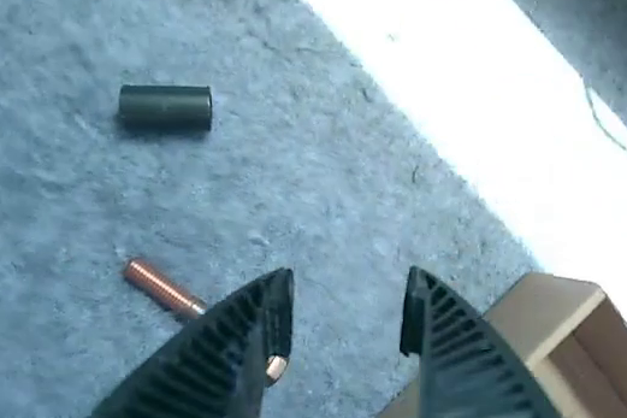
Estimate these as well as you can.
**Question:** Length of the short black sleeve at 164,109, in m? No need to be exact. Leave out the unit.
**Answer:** 0.03

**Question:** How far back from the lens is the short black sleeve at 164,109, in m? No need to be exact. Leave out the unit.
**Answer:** 0.21

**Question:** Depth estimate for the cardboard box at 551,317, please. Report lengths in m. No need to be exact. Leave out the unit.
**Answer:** 0.21

